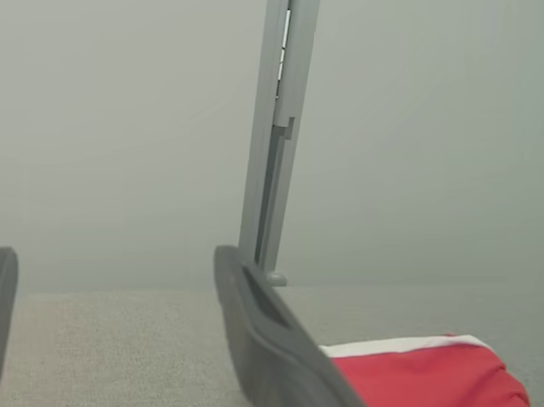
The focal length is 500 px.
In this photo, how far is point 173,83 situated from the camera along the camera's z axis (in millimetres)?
683

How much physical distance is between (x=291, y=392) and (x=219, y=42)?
2.181ft

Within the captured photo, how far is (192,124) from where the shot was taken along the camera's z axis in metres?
0.71

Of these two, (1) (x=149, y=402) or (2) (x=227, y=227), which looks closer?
(1) (x=149, y=402)

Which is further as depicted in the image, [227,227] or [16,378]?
[227,227]

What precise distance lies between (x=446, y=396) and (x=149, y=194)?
50.6 cm

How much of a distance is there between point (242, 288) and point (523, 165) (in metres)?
0.90

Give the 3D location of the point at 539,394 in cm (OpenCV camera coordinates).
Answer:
(18.2, 13.4, 41.1)

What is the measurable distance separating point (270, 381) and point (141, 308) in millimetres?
389

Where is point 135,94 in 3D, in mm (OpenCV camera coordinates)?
(-185, -153, 670)

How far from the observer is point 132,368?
1.167 ft

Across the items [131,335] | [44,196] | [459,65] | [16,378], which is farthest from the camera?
[459,65]

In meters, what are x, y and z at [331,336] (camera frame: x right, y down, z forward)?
(0.046, 0.110, 0.441)

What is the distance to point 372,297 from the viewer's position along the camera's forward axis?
1.753 feet

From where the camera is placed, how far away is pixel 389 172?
0.84 metres

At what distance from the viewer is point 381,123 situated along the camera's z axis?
80.9cm

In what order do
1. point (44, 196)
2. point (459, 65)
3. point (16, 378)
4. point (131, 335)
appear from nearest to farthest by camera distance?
1. point (16, 378)
2. point (131, 335)
3. point (44, 196)
4. point (459, 65)

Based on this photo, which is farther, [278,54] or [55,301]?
[278,54]

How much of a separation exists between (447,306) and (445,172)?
1.242 feet

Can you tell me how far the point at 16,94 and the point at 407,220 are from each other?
634 millimetres

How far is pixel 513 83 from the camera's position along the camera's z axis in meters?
0.84

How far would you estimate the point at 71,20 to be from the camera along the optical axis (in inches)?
23.90

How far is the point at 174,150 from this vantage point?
0.72 meters
